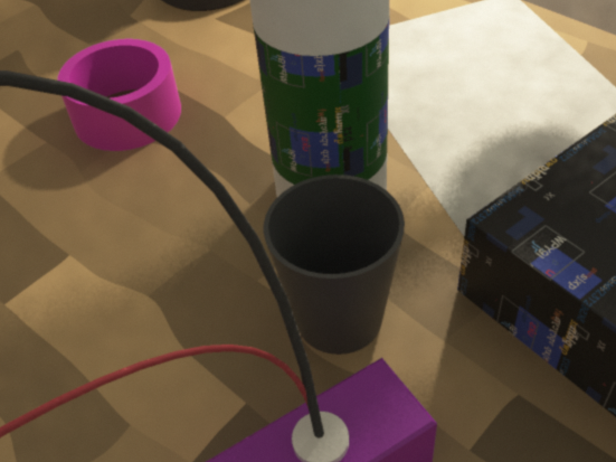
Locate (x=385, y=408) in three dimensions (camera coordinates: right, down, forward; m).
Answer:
(0.041, 0.095, 0.401)

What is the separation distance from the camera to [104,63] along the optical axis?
0.679 metres

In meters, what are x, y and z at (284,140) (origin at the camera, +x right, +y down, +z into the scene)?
(-0.016, -0.063, 0.520)

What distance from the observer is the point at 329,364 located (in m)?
0.490

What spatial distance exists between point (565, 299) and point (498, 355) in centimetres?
7.3

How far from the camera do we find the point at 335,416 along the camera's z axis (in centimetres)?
39.5

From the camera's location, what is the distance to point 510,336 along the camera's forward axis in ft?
1.623

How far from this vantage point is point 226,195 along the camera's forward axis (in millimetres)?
325

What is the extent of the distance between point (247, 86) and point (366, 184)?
0.889 ft

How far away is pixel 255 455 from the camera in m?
0.388

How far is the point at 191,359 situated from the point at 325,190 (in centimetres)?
14.4

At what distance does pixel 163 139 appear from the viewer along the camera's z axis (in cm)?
30.4

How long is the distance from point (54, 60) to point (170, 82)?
172mm

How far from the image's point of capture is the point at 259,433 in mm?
397
